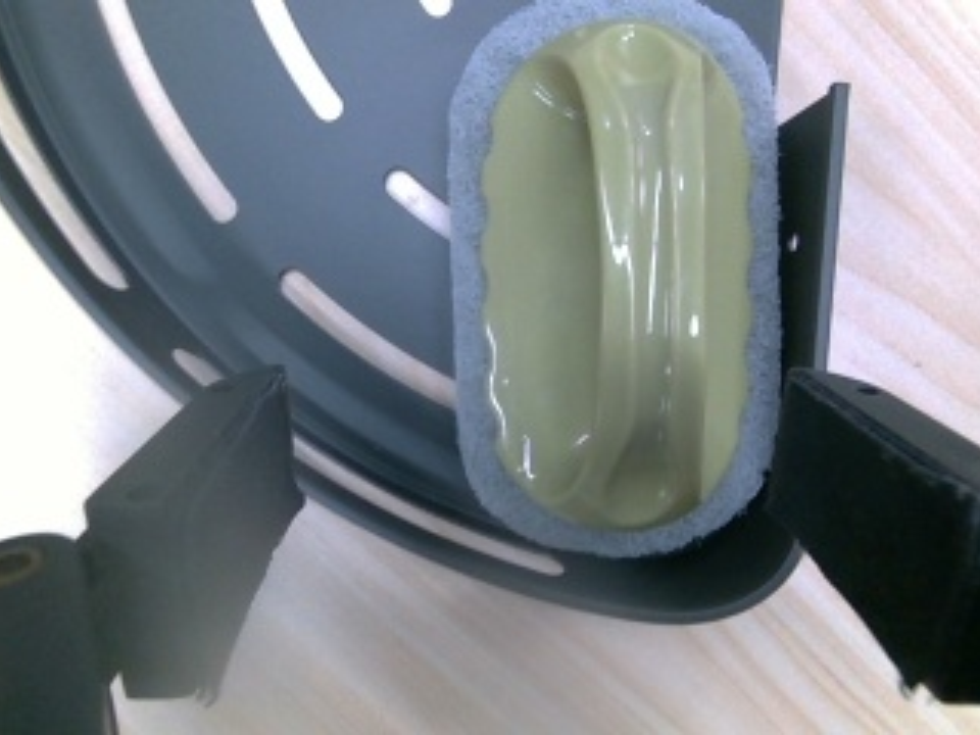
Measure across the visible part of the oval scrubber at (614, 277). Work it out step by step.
Real size ≈ 7.7 cm
Edge pixels: (453, 282), (772, 273)
Size in pixels = √((772 − 453)² + (282 − 273)²) = 319 px
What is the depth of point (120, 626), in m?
0.067
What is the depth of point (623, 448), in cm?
13.4
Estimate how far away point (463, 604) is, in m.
0.195
